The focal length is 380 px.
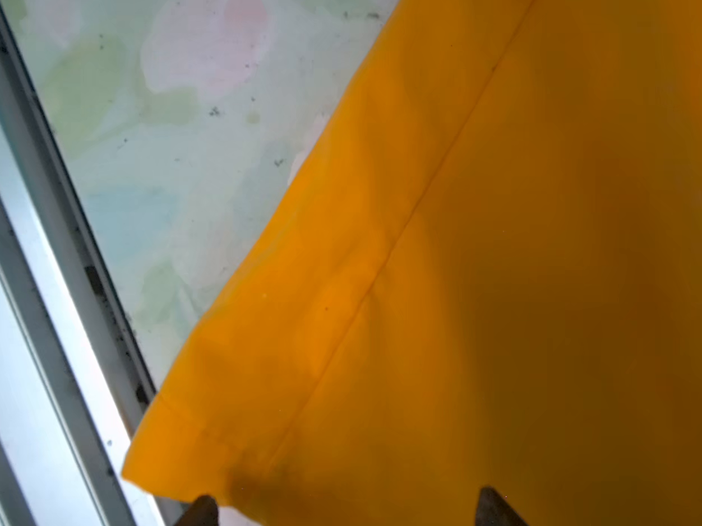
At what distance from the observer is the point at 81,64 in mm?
118

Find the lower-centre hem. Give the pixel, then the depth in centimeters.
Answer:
(317,351), 11.6 centimeters

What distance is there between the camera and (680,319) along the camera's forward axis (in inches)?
4.80

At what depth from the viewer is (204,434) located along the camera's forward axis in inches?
4.30

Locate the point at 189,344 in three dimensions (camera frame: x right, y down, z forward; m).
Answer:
(-0.048, 0.023, 0.110)

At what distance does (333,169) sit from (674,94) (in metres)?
0.11

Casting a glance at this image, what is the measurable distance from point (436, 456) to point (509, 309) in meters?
0.05

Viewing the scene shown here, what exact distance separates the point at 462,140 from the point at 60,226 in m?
0.13

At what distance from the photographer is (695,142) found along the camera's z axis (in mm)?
124

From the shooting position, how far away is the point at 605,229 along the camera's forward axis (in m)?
0.12

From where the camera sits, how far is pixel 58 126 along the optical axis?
4.62 inches

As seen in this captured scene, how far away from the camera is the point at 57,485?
0.373 feet

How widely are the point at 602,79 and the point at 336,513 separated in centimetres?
15.1

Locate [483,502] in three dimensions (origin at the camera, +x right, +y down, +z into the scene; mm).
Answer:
(32, 55, 89)

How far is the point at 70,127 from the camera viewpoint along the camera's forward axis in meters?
0.12
